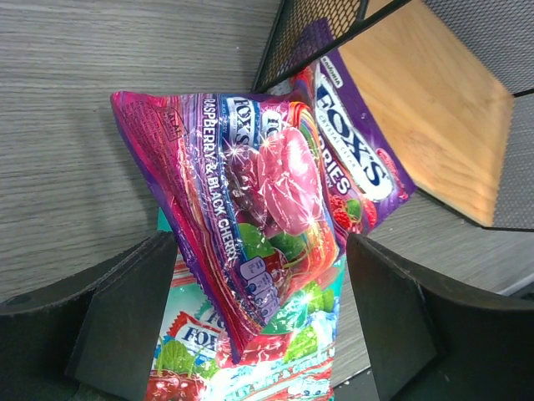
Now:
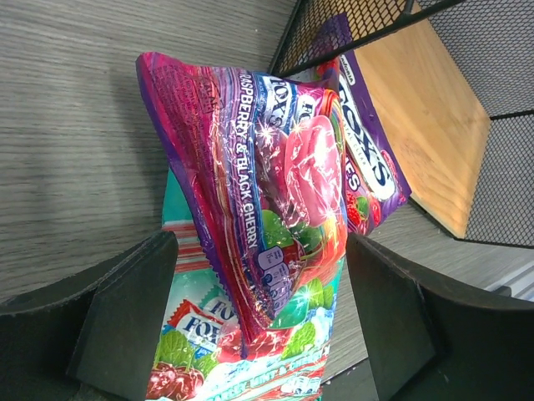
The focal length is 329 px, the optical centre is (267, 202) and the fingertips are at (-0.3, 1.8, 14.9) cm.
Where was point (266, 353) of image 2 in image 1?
[266, 358]
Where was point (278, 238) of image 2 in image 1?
[258, 249]
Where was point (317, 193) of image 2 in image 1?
[295, 203]
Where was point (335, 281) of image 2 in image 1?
[337, 283]
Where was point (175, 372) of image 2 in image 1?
[179, 378]
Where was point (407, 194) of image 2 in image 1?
[411, 189]
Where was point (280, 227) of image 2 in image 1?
[260, 238]
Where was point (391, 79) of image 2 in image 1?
[387, 73]
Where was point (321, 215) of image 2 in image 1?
[303, 223]
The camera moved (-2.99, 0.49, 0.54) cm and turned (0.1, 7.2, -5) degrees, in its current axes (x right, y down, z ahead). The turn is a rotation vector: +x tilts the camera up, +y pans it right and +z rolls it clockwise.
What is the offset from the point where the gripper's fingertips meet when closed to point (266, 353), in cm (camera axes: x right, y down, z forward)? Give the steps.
Same point in image 1: (266, 358)
Lens distortion: small
Corrected for the turn = (266, 358) rotated by (-0.1, -7.2, 5) degrees = (211, 358)
Parallax in x = 211 - 266 = -55 px
Pixels from centre = 211 - 267 = -56 px
Depth = (focal length * move right - pixels from centre * move ahead) / parallax = (329 * (-2.99) - (-56) * 0.54) / (-55) = (-983.71 - (-30.24)) / (-55) = -953.47 / (-55) = 17.3 cm
Right of the camera = (x - centre x) * depth / focal length = (266 - 267) * 17.3 / 329 = -0.1 cm
Down from the camera = (y - centre y) * depth / focal length = (353 - 202) * 17.3 / 329 = 7.9 cm
From the fingertips = (right, down, depth) - fingertips = (-0.1, 7.9, 17.3) - (-0.3, 1.8, 14.9) = (0.2, 6.1, 2.4) cm
Between the fingers? no
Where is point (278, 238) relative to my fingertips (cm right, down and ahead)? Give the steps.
Same point in image 1: (258, 249)
Lens distortion: small
Corrected for the turn = (258, 249) rotated by (-0.1, -7.2, 5) degrees = (212, 247)
Parallax in x = 212 - 278 = -66 px
Pixels from centre = 212 - 267 = -55 px
Depth = (focal length * move right - pixels from centre * move ahead) / parallax = (329 * (-2.99) - (-55) * 0.54) / (-66) = (-983.71 - (-29.7)) / (-66) = -954.01 / (-66) = 14.5 cm
Right of the camera = (x - centre x) * depth / focal length = (278 - 267) * 14.5 / 329 = 0.5 cm
Down from the camera = (y - centre y) * depth / focal length = (238 - 202) * 14.5 / 329 = 1.6 cm
From the fingertips = (right, down, depth) - fingertips = (0.5, 1.6, 14.5) - (-0.3, 1.8, 14.9) = (0.8, -0.2, -0.4) cm
Between the fingers? yes
